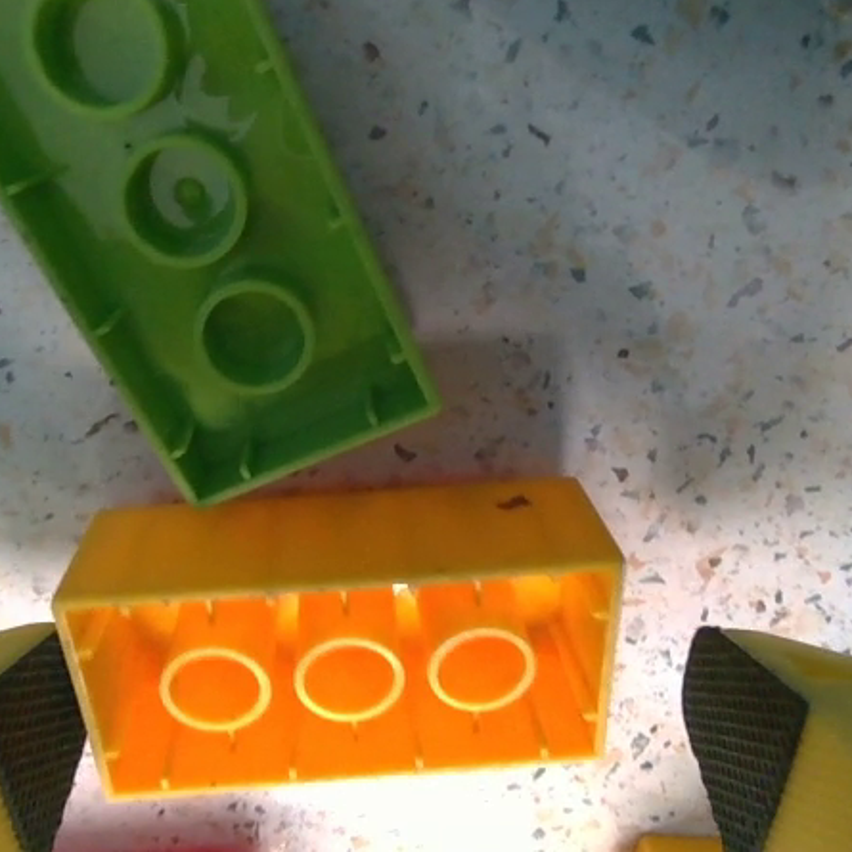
the yellow lego near (320,636) aperture needed: 4 cm.
the yellow lego near (320,636) maximum length: 6 cm.
distance between the green lego near (112,77) and the yellow lego near (320,636): 6 cm.
